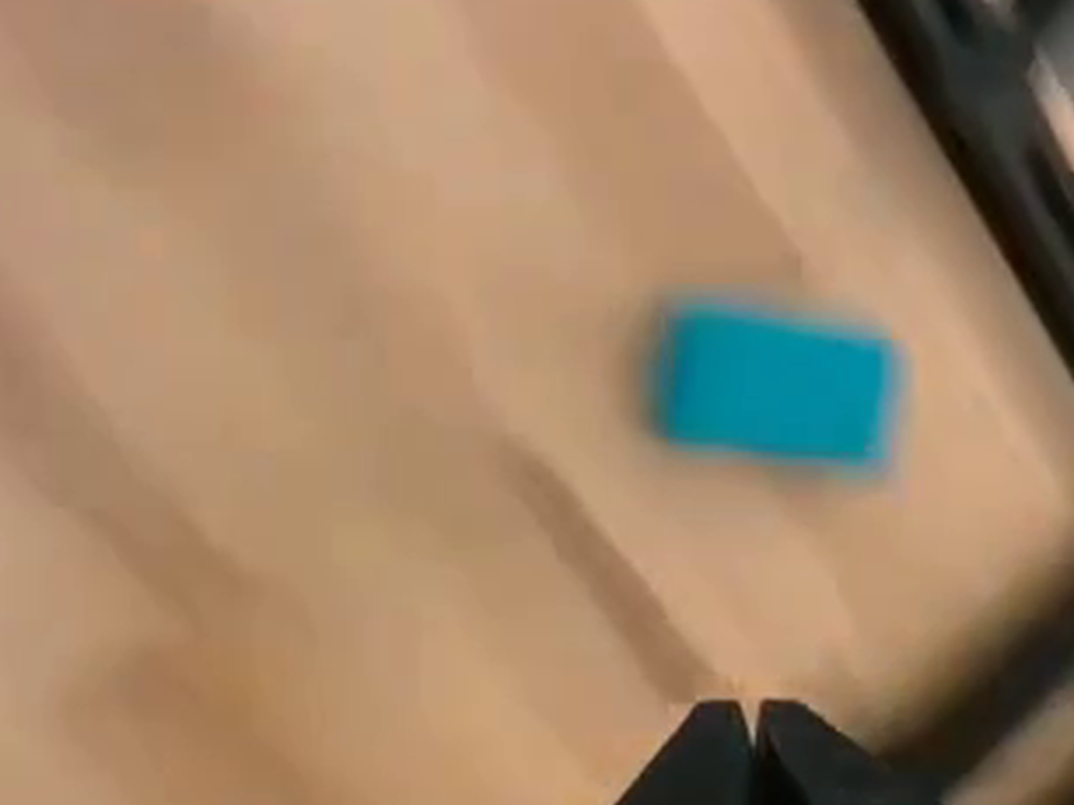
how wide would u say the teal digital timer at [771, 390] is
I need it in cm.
around 3.9 centimetres
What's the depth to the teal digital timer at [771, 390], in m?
around 0.298 metres
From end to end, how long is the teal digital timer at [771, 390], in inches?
around 2.8 inches
